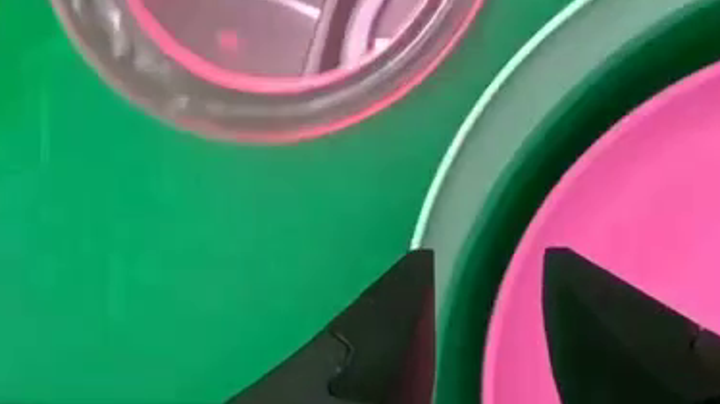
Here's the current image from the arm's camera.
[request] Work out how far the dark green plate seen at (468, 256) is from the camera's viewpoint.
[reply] 19.6 centimetres
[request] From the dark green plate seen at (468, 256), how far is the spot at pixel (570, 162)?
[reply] 4.3 centimetres
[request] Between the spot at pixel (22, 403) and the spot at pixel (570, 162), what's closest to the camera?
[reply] the spot at pixel (570, 162)
